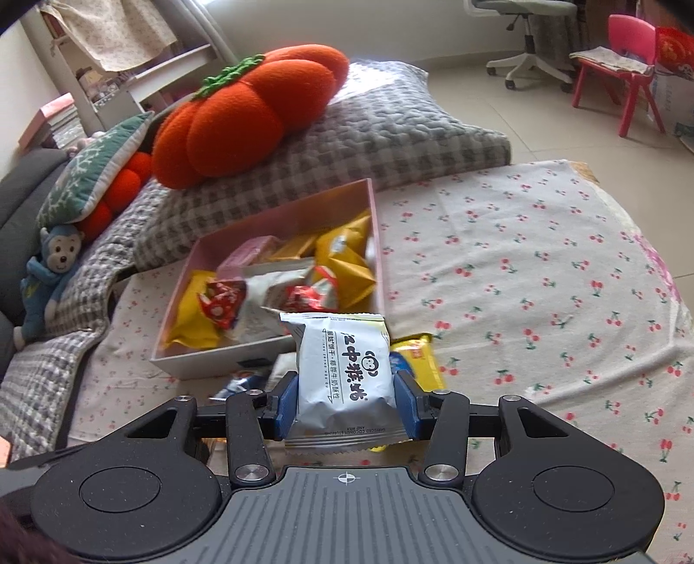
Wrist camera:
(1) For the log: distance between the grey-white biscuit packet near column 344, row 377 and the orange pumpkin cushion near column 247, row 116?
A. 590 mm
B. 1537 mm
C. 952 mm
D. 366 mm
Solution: D
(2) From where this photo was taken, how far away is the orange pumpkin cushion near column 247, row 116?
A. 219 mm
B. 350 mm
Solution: B
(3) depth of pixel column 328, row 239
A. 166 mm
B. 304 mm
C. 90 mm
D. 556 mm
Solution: B
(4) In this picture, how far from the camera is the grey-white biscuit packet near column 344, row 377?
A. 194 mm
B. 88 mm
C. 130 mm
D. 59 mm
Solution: C
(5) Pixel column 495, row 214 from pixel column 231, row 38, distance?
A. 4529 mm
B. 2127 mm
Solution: B
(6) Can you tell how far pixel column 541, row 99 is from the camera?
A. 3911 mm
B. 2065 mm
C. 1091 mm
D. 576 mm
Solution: C
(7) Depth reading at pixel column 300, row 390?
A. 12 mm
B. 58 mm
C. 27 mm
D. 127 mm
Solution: D
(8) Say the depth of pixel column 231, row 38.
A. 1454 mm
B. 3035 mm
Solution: A
